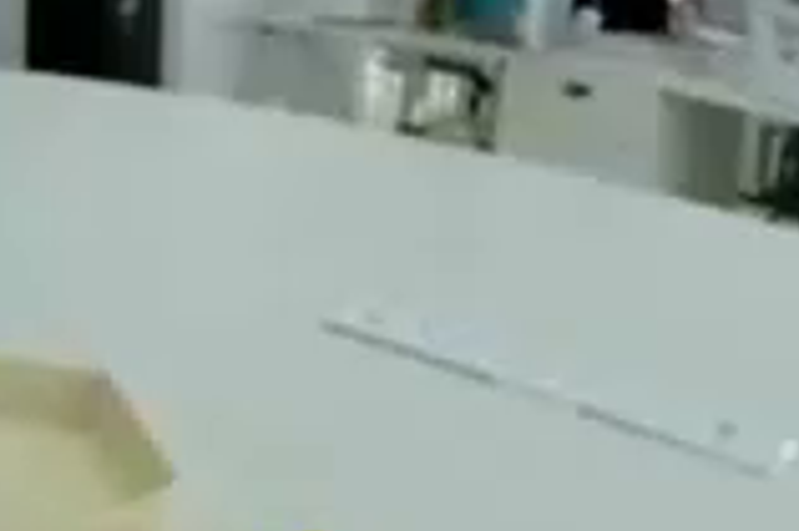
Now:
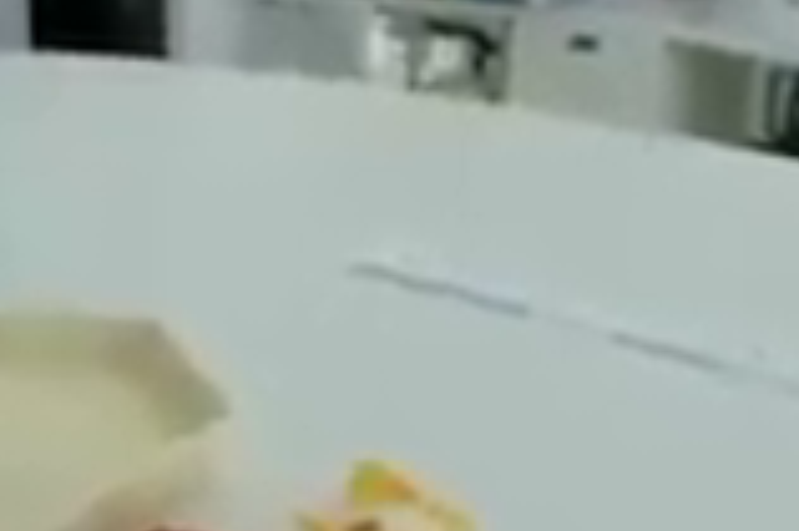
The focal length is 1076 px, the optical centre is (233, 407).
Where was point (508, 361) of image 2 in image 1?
[466, 432]
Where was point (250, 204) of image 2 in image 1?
[223, 250]
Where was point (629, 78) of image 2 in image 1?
[621, 127]
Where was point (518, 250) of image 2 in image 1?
[488, 312]
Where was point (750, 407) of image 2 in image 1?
[709, 491]
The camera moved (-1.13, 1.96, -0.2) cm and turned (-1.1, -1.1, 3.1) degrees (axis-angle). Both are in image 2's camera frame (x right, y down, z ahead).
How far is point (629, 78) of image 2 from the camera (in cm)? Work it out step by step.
Same point in image 1: (621, 127)
Lens distortion: too large to triangulate
Depth by eye: about 233.4 cm
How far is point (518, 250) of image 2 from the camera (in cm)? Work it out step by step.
Same point in image 1: (488, 312)
Lens distortion: too large to triangulate
Depth by eye: about 71.2 cm
